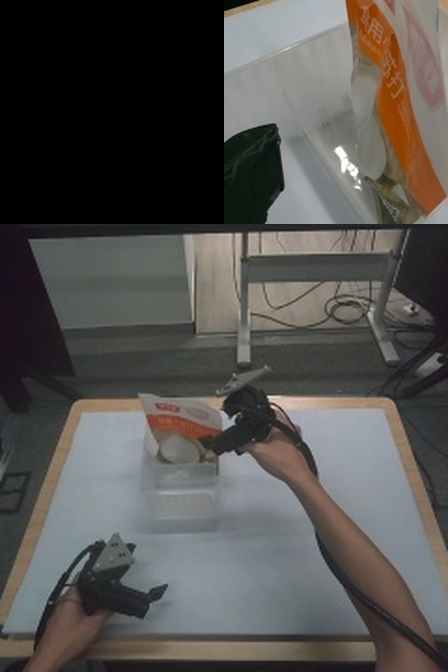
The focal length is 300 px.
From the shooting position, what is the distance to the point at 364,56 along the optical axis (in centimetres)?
19.9

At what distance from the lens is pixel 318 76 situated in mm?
250

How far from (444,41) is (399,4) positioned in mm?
141

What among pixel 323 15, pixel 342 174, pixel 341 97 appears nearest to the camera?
pixel 342 174

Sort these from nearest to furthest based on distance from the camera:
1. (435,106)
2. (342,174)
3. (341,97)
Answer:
(435,106), (342,174), (341,97)

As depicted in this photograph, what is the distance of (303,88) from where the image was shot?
25.0 centimetres

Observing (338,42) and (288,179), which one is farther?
(288,179)

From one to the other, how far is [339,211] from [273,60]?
0.415 feet

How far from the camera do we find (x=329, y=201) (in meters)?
0.246

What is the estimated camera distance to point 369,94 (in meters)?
0.211

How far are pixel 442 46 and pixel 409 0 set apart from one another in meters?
0.160

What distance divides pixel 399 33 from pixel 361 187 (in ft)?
0.480

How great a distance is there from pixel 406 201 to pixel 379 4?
0.402ft

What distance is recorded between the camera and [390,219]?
0.208 m

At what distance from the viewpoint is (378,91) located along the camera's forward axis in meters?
0.174

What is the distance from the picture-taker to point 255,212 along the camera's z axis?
7.9 cm

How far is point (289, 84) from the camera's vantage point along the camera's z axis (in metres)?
0.242

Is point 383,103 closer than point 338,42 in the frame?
Yes

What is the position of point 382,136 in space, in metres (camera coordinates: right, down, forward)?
(0.029, 0.015, 0.180)

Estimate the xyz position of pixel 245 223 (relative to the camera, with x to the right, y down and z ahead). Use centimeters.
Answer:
(-2.1, 2.7, 7.6)

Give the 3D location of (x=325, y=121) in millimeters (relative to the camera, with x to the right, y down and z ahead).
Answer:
(-9, 9, 287)

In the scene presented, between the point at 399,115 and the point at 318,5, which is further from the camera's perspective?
the point at 318,5
